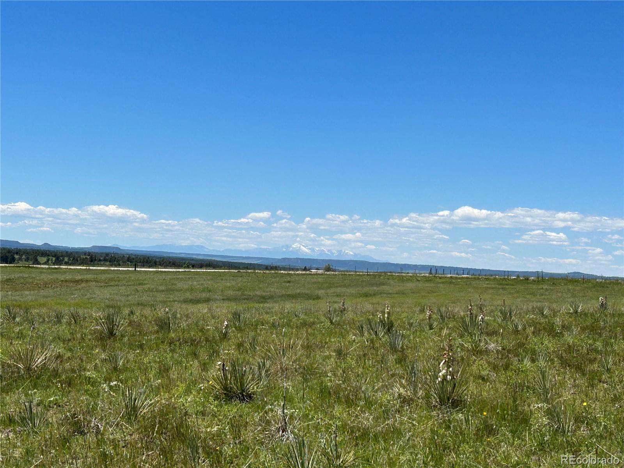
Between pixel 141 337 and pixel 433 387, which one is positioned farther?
pixel 141 337

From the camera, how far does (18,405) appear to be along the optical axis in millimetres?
6648

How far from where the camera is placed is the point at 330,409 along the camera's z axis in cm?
631

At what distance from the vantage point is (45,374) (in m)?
8.52

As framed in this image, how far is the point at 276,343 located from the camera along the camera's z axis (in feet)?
35.9

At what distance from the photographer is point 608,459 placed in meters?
4.50

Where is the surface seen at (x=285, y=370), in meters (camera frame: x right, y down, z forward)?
(-0.52, 2.66, 8.38)

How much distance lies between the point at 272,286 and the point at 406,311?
33.9m

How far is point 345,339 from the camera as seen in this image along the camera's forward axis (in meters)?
12.0

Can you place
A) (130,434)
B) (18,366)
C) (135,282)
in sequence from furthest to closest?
(135,282) > (18,366) > (130,434)

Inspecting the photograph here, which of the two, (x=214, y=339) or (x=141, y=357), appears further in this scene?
(x=214, y=339)

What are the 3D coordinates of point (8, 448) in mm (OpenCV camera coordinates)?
(-3684, 2609, 5223)

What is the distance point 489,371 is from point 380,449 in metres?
4.22

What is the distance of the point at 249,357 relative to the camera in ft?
31.5

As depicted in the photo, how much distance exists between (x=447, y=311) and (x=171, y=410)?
1438cm

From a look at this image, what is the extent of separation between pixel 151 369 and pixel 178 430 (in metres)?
3.79

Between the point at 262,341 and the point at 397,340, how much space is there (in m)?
3.61

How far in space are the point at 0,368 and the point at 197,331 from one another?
18.5ft

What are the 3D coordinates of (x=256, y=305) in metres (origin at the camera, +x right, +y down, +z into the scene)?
(-3.90, 5.00, 30.17)

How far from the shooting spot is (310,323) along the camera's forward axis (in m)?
16.0

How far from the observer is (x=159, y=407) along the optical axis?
20.7 feet

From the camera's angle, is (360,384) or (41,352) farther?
(41,352)

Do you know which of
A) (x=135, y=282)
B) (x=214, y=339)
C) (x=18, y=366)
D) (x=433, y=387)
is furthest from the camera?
(x=135, y=282)
